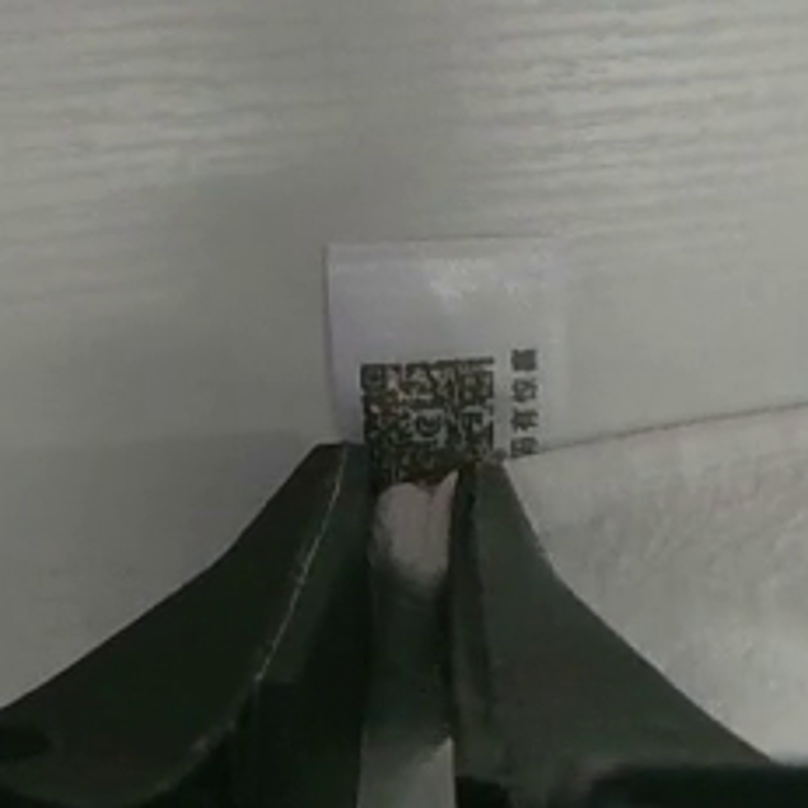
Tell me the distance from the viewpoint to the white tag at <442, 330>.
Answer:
0.150 metres.
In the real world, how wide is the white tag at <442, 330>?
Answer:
0.025 metres.
